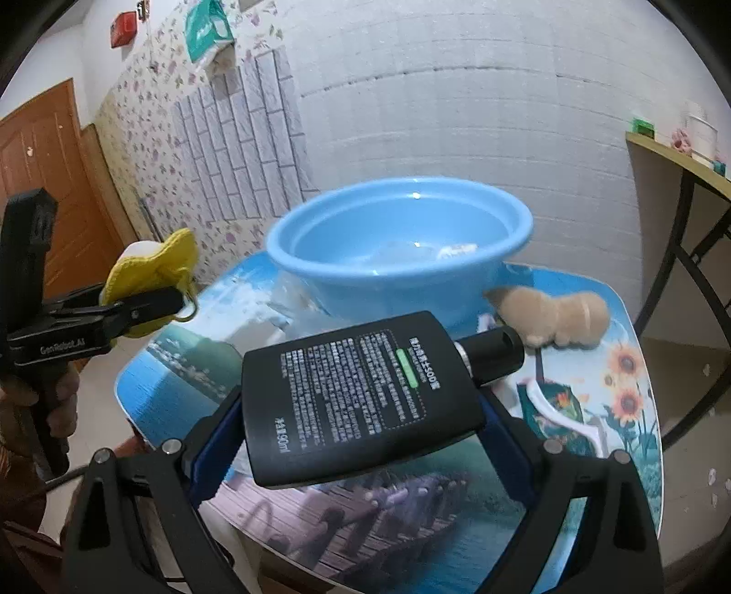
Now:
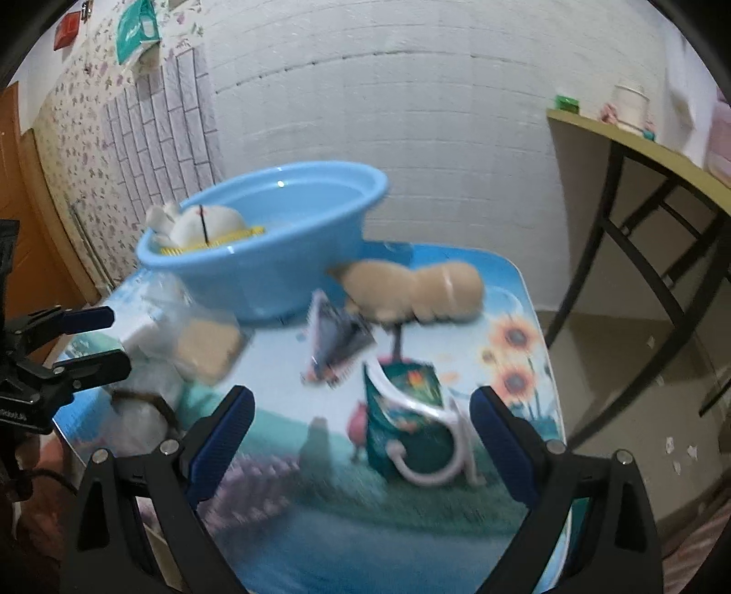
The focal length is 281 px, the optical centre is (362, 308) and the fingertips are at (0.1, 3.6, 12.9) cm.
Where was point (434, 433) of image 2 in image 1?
[580, 446]
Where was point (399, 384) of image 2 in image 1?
[553, 404]
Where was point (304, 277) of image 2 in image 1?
[456, 298]
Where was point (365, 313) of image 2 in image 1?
[520, 337]
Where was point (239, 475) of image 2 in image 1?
[404, 498]
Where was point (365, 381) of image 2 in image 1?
[521, 400]
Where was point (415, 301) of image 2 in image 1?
[560, 328]
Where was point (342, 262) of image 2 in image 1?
[493, 286]
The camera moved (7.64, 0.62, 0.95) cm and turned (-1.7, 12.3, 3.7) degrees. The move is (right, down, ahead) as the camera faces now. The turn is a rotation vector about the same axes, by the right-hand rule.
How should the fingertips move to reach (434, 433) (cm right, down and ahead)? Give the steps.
Same point in image 1: (580, 446)
Lens distortion: too large to triangulate
Depth by eye ≈ 14.6 cm
Right of the camera ≈ 4.1 cm
Down from the camera ≈ 7.2 cm
From the fingertips = (right, down, depth) − fingertips = (4.1, 7.2, 14.6) − (0.1, 3.6, 12.9) = (4.0, 3.6, 1.7) cm
Between the fingers? no
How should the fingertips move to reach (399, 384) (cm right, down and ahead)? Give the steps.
Same point in image 1: (553, 404)
Lens distortion: too large to triangulate
Depth by eye ≈ 17.1 cm
Right of the camera ≈ 2.3 cm
Down from the camera ≈ 4.8 cm
From the fingertips = (right, down, depth) − fingertips = (2.3, 4.8, 17.1) − (0.1, 3.6, 12.9) = (2.2, 1.2, 4.2) cm
Between the fingers? no
